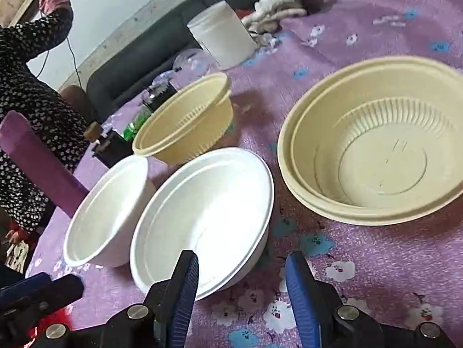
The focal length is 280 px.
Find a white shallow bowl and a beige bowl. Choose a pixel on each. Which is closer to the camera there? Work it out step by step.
White shallow bowl: pixel (215, 208), depth ≈ 24.6 cm
Beige bowl: pixel (197, 116), depth ≈ 27.3 cm
Comparison: 24.6 < 27.3
Closer to the camera: white shallow bowl
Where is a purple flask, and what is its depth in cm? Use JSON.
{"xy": [15, 137], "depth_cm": 35.7}
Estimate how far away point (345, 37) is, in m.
0.327
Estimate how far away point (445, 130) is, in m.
0.165
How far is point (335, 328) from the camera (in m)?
0.072
